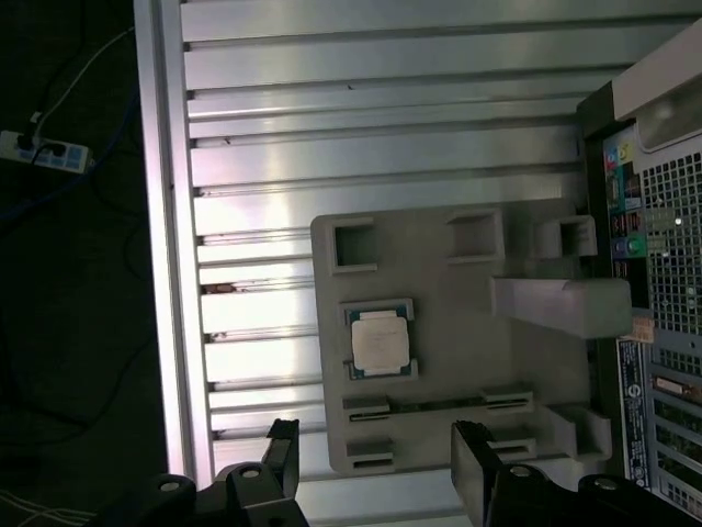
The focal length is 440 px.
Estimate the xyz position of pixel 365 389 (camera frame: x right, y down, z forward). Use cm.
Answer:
(1.2, 9.6, 34.6)

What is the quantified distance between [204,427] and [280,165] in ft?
0.727

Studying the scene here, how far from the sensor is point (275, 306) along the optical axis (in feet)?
1.156

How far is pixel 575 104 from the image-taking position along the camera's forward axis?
35.8 cm

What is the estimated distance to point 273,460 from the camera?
0.390 feet

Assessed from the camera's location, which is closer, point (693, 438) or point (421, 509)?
point (693, 438)

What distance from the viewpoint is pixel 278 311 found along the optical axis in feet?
1.156

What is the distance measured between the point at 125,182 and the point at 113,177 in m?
0.035

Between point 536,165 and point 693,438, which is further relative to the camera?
point 536,165

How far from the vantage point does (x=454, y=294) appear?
350 mm

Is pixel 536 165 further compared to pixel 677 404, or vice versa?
pixel 536 165

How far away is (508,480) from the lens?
9.9 cm

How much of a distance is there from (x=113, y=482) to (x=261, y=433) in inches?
42.58

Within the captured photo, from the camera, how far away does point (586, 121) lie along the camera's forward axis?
0.337m

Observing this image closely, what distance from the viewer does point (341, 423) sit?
34.6cm

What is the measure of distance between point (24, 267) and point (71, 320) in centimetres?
18.6

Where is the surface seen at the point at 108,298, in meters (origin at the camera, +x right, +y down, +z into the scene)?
(-0.649, 0.078, 1.151)

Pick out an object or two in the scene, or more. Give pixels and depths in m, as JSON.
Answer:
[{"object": "table", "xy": [384, 110], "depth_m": 0.355}, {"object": "cpu", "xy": [381, 342], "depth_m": 0.333}]
